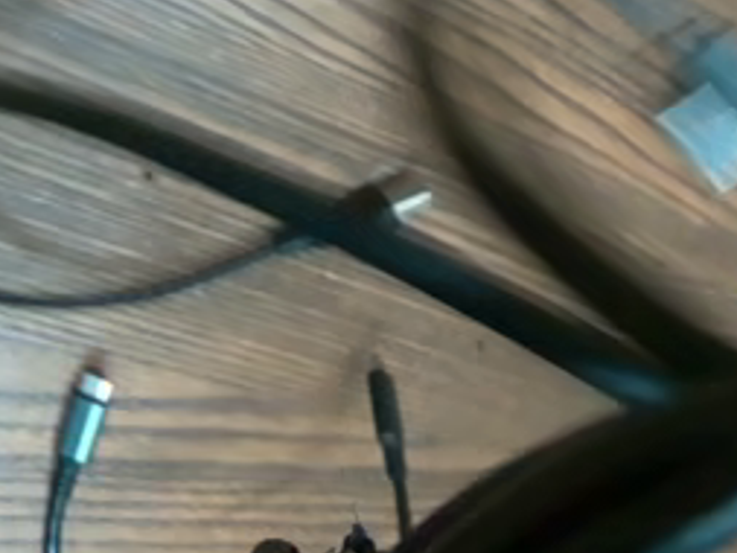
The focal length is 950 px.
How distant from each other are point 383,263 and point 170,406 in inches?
3.17

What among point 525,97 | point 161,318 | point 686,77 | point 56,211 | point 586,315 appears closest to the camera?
point 56,211

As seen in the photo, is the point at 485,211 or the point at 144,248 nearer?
the point at 144,248

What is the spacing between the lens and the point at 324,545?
342mm

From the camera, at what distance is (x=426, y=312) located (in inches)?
12.63

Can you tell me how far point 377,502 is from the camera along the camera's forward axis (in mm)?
344

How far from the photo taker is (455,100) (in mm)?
293

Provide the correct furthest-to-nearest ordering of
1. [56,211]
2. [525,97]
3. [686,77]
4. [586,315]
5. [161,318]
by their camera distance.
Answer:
[586,315] → [686,77] → [525,97] → [161,318] → [56,211]

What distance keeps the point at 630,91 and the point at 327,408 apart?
0.148 meters

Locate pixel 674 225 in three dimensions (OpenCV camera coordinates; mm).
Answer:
(113, -19, 353)

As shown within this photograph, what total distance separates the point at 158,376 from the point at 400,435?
93mm

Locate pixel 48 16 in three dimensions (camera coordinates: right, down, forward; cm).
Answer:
(-8.1, -6.6, 23.4)

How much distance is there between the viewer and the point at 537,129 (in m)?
0.311

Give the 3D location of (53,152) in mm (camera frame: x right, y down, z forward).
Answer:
(-84, -33, 248)

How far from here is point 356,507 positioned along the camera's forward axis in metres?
0.342

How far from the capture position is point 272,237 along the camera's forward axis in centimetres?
28.5

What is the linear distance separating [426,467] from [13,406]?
0.490ft

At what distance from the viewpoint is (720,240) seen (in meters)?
0.366

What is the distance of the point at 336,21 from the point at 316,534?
0.179 m

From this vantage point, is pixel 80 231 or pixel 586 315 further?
pixel 586 315

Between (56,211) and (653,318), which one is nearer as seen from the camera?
(56,211)

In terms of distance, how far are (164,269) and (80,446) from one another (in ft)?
0.202

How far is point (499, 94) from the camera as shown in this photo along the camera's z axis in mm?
299
